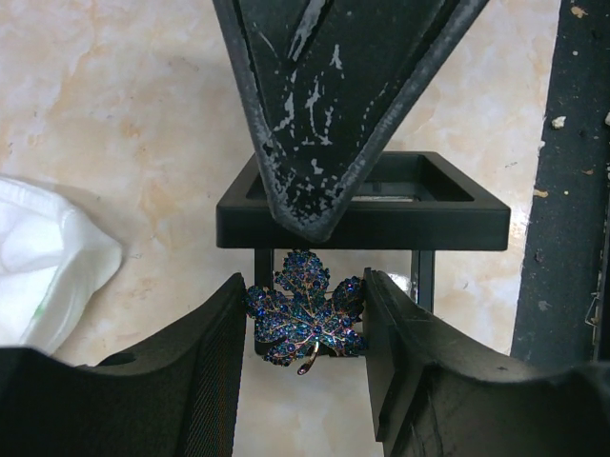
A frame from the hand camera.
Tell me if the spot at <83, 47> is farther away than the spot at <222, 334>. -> Yes.
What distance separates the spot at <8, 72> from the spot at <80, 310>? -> About 16.7 cm.
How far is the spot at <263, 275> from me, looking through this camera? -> About 13.9 cm.
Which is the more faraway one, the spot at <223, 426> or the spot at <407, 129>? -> The spot at <407, 129>.
